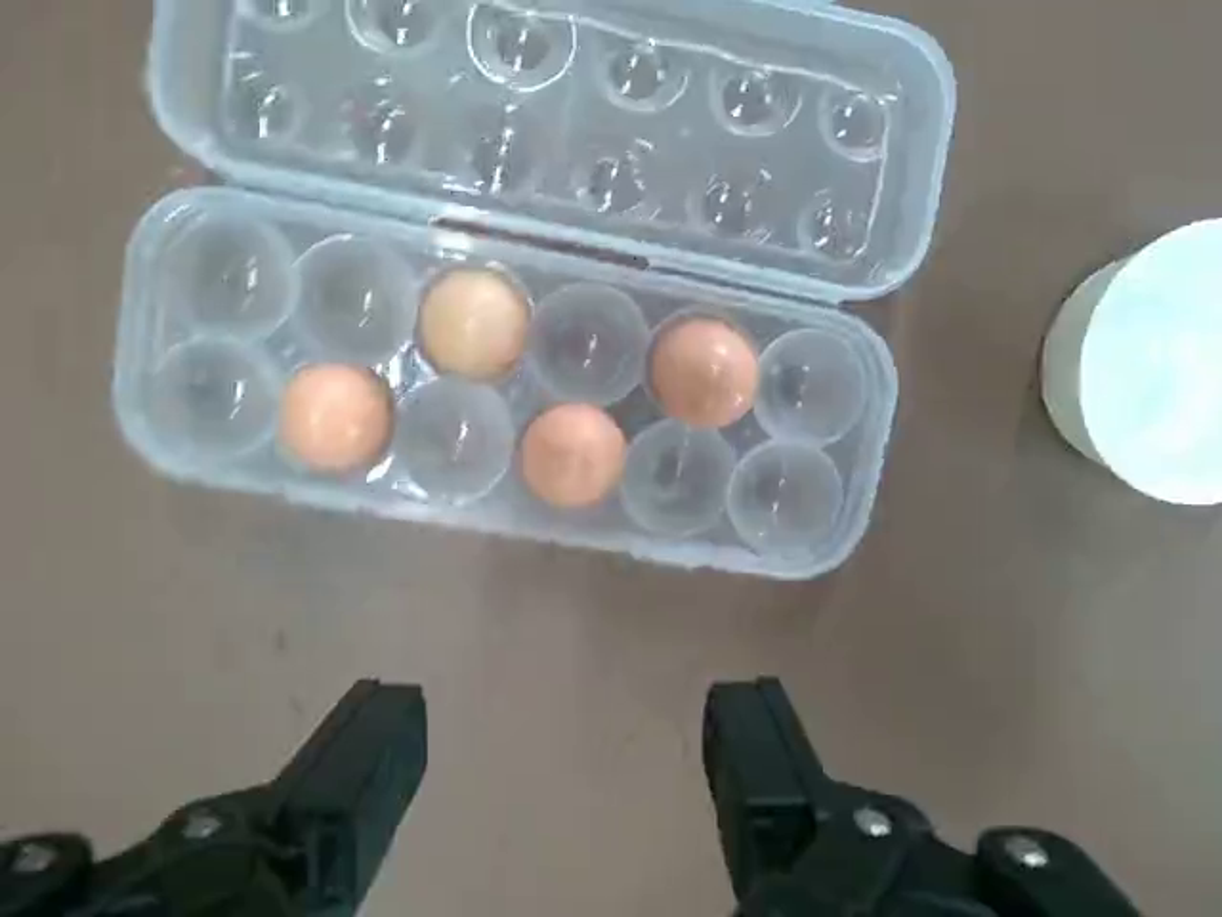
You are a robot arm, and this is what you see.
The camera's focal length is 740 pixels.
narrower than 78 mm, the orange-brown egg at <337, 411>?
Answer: Yes.
